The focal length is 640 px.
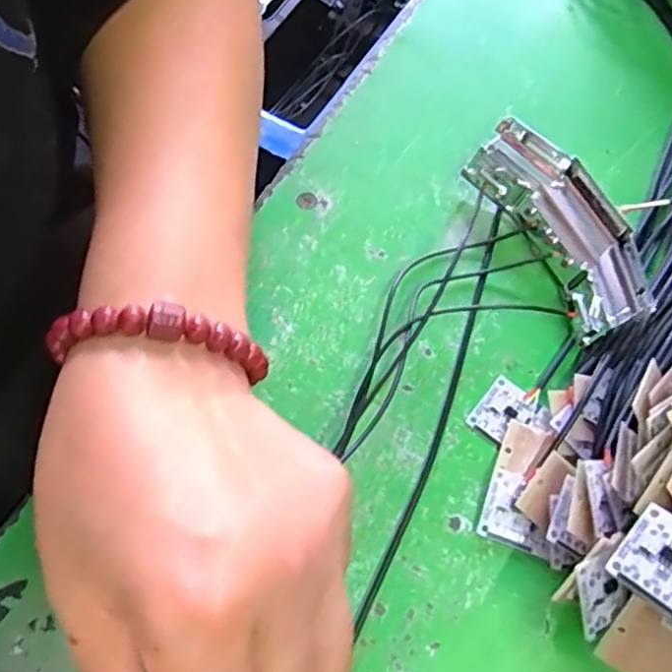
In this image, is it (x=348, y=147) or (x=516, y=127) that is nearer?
(x=516, y=127)

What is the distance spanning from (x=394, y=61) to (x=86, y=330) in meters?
0.233

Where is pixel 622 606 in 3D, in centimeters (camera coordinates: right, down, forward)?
(8.9, 8.4, 20.4)

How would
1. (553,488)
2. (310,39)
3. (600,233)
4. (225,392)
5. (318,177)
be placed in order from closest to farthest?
(225,392)
(553,488)
(600,233)
(318,177)
(310,39)

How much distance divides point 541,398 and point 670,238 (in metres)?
0.096

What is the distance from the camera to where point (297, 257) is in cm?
28.3

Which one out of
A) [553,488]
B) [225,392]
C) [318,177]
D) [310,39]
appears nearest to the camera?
[225,392]

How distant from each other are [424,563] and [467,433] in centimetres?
5.2

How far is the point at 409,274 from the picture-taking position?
0.918 ft

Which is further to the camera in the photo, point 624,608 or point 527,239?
point 527,239

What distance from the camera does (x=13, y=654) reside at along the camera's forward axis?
223 millimetres

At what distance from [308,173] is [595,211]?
129 millimetres

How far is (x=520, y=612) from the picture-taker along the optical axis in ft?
0.753

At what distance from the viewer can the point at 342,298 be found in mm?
276

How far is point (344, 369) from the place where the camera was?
0.863 feet

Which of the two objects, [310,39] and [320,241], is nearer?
[320,241]

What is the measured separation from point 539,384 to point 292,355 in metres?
0.101

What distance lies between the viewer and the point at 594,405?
0.249 metres

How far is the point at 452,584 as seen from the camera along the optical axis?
23.3cm

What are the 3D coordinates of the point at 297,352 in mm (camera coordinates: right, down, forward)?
(-16, 7, 266)

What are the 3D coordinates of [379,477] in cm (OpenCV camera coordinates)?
(1.6, 5.4, 24.7)

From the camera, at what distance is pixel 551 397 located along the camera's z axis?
10.03 inches

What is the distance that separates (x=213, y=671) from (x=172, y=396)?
0.068m
